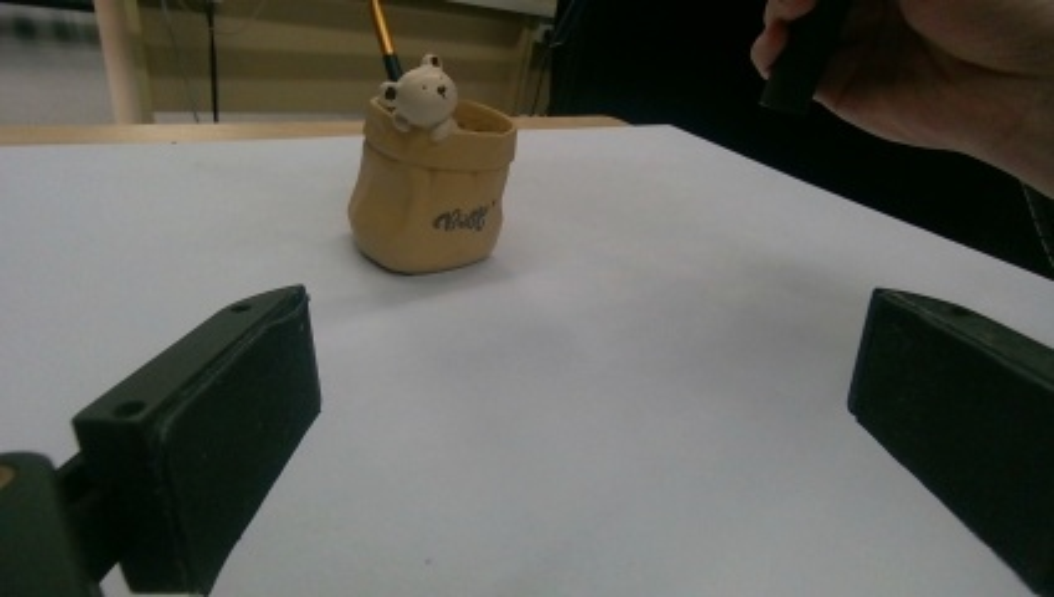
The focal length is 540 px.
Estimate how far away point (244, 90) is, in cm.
144.7
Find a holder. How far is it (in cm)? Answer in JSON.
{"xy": [428, 202], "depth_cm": 26.4}
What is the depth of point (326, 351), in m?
0.222
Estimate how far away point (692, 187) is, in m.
0.520
